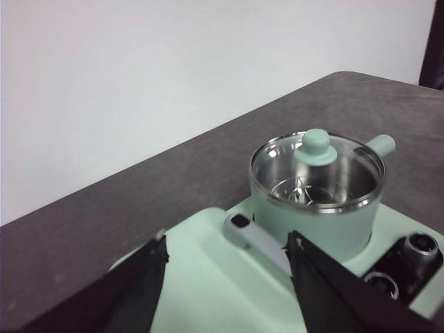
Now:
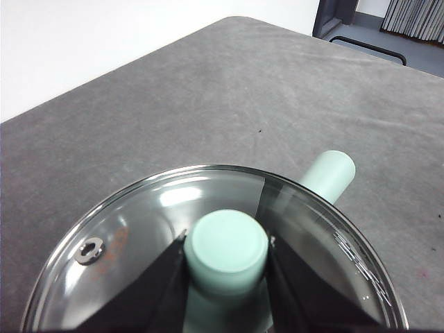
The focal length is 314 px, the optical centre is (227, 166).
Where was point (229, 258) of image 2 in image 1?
[314, 136]
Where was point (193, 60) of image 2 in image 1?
[307, 101]
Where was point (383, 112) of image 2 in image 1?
out of view
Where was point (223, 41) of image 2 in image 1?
[330, 89]
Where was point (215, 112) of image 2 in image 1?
hidden
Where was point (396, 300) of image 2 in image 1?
[383, 170]
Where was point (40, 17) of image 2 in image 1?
[223, 79]
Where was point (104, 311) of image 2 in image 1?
on the gripper
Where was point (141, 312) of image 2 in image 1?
on the gripper
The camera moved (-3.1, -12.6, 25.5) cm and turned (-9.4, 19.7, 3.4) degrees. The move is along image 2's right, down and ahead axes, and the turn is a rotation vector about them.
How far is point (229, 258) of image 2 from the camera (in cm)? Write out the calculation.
In image 1: (314, 136)
Lens distortion: small
Corrected for the turn = (314, 136) rotated by (9.4, -19.7, -3.4) degrees = (201, 82)
Parallax in y = 82 - 258 = -176 px
Pixels from centre = 82 - 166 = -84 px
Depth = (focal length × move down - pixels from centre × move ahead) / parallax = (314 × (-12.6) - (-84) × 25.5) / (-176) = (-3956.4 - (-2142)) / (-176) = -1814.4 / (-176) = 10.3 cm
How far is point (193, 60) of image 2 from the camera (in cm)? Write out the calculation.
In image 1: (307, 101)
Lens distortion: small
Corrected for the turn = (307, 101) rotated by (9.4, -19.7, -3.4) degrees = (193, 45)
Parallax in y = 45 - 60 = -15 px
Pixels from centre = 45 - 166 = -121 px
Depth = (focal length × move down - pixels from centre × move ahead) / parallax = (314 × (-12.6) - (-121) × 25.5) / (-15) = (-3956.4 - (-3085.5)) / (-15) = -870.9 / (-15) = 58.1 cm
